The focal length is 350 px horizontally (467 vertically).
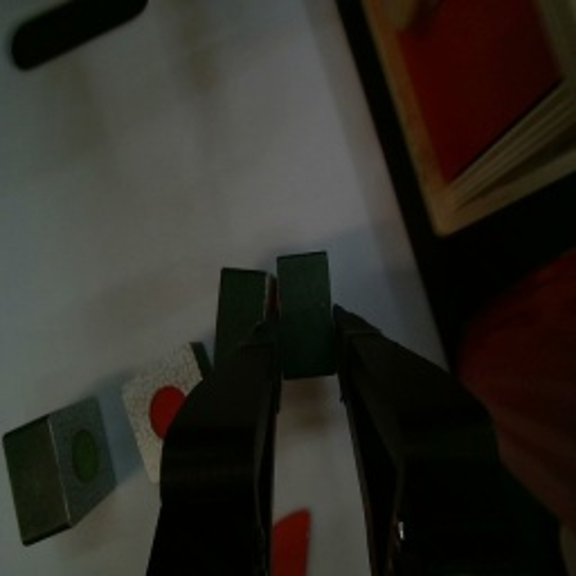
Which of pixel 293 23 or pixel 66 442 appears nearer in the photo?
pixel 66 442

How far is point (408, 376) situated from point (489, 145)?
91mm

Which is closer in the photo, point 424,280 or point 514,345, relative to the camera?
point 514,345

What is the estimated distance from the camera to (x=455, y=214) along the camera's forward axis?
0.586 ft

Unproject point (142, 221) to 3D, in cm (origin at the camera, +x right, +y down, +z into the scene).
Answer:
(-7.8, -2.7, 18.5)

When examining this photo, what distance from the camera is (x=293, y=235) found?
18.3cm

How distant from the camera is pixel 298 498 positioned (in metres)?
0.176

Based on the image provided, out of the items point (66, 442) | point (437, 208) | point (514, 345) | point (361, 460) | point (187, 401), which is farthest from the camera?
point (437, 208)

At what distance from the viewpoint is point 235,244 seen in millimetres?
184

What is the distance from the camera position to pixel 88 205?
0.612 ft

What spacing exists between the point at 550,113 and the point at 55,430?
204mm

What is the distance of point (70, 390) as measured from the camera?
0.181 metres

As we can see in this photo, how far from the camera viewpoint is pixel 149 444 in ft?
0.524

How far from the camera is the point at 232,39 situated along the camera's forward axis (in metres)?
0.190

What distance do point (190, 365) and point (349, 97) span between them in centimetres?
13.2

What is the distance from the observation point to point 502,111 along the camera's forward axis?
125 millimetres

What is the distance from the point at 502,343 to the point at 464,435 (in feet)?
0.273

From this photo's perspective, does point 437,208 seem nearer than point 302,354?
No

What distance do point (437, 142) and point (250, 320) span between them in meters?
0.113

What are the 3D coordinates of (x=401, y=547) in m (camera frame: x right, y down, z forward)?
(0.026, 0.045, 0.082)

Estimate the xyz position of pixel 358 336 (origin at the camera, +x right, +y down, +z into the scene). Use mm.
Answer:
(22, 12, 115)

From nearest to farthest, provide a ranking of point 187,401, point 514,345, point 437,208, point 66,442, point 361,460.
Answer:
point 187,401 < point 361,460 < point 514,345 < point 66,442 < point 437,208

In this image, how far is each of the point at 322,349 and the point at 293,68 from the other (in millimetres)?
119
